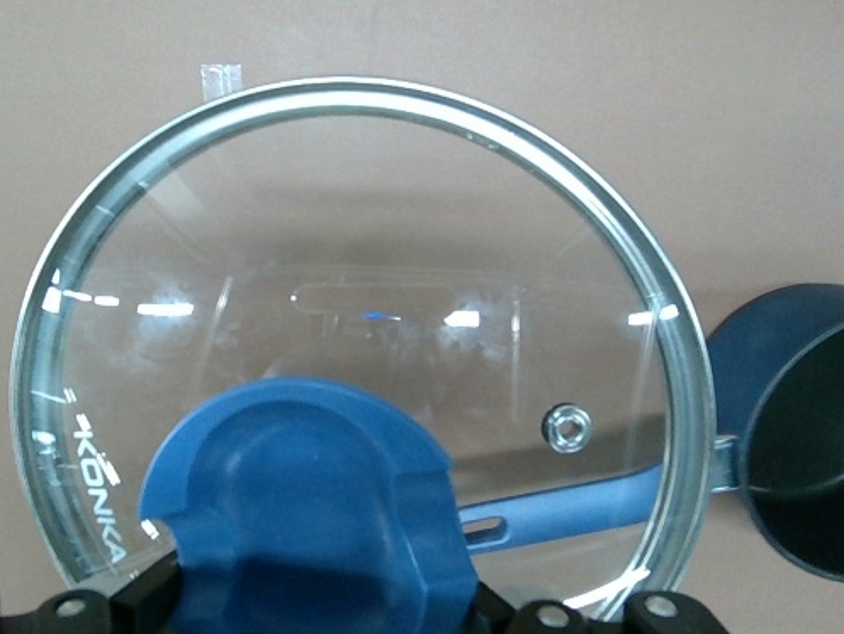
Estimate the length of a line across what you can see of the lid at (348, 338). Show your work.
Real size ≈ 17.5 cm
Edge pixels: (21, 317), (705, 362)
Size in the image = sqrt((705 - 21)^2 + (362 - 317)^2) = 685 px
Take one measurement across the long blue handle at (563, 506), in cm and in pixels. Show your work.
Real size ≈ 2.7 cm
Edge pixels: (559, 489), (570, 535)
Size in the image = sqrt((570 - 559)^2 + (535 - 489)^2) = 47 px
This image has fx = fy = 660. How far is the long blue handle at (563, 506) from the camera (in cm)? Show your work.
Distance from the camera = focal length * real size / size in the image = 660 * 2.7 / 47 = 37.9 cm
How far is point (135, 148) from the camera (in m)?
0.161
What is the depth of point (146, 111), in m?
0.405
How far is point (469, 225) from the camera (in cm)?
37.2
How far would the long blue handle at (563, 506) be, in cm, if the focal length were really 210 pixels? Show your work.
Distance from the camera = focal length * real size / size in the image = 210 * 2.7 / 47 = 12.1 cm
